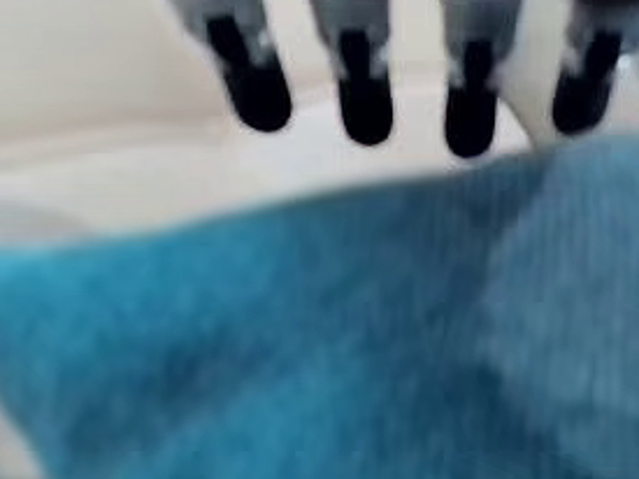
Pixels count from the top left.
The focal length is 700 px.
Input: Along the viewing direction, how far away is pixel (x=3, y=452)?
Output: Approx. 0.188 metres.
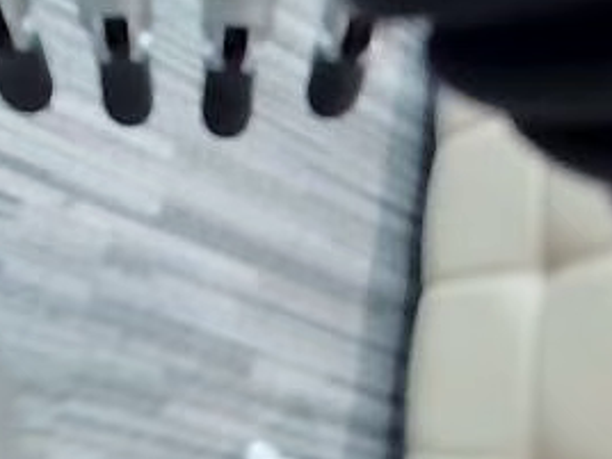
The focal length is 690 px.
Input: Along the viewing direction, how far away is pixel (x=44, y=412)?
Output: Approx. 0.578 metres.
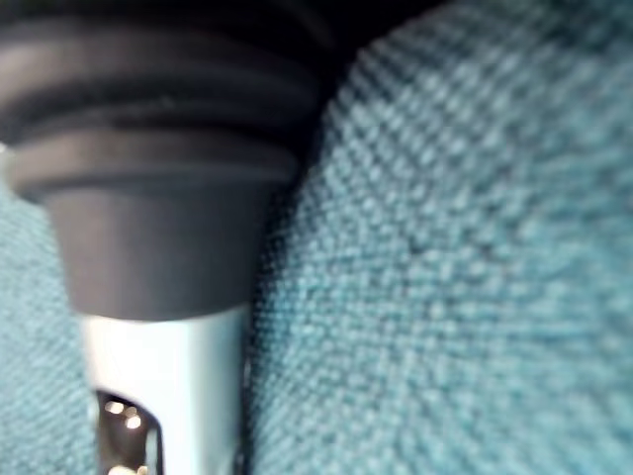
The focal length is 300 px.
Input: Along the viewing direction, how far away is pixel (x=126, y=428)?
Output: Approx. 0.067 metres.
